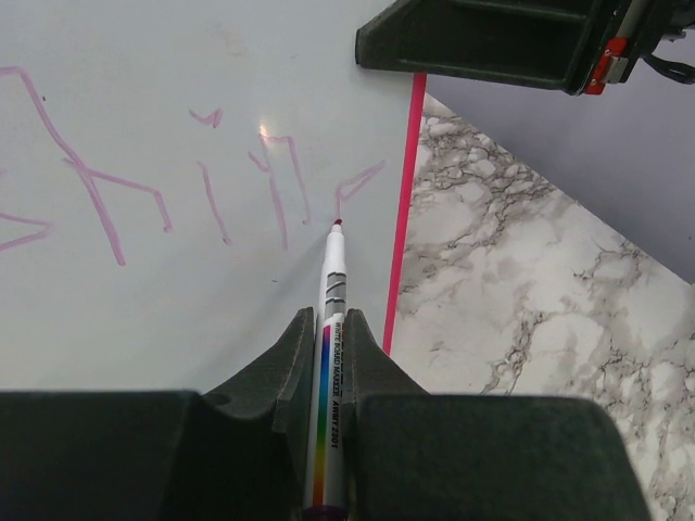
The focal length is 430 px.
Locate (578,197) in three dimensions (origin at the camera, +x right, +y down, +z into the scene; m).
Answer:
(0.261, -0.079, 0.486)

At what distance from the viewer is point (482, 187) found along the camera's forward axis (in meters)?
0.45

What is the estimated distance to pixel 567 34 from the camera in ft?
0.50

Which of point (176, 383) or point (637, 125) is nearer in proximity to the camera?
point (176, 383)

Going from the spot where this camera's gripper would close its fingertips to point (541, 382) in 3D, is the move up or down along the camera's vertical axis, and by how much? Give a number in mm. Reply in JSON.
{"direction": "down", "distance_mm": 78}

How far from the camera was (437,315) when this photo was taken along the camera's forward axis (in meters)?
0.36

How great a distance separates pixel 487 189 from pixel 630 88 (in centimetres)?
16.1

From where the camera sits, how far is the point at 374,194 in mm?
197

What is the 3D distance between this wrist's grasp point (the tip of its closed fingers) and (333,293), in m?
0.01

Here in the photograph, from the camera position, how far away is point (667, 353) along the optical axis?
0.39 metres

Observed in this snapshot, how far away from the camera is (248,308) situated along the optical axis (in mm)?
208

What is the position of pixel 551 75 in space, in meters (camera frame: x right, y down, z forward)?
(0.078, -0.074, 0.164)

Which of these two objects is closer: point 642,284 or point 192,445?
point 192,445

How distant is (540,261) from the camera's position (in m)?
0.41

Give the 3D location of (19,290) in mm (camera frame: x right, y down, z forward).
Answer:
(-127, 9, 161)

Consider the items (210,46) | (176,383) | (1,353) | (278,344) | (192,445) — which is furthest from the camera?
(176,383)

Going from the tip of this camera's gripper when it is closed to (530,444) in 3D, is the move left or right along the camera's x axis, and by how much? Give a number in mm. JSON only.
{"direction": "right", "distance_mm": 21}

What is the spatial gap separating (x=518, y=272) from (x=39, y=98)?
37.6 cm

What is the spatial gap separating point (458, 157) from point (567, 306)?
0.624ft

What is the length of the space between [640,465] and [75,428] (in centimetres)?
41.1

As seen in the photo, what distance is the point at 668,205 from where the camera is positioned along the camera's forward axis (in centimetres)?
43.8

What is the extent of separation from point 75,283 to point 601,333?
0.40 metres

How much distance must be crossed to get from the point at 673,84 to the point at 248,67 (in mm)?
417

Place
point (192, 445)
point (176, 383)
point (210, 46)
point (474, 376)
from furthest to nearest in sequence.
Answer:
point (474, 376) → point (176, 383) → point (210, 46) → point (192, 445)

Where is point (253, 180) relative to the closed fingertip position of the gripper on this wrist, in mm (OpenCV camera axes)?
(-33, -53, 22)

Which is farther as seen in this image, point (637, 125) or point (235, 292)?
point (637, 125)

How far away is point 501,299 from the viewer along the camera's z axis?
38.2 cm
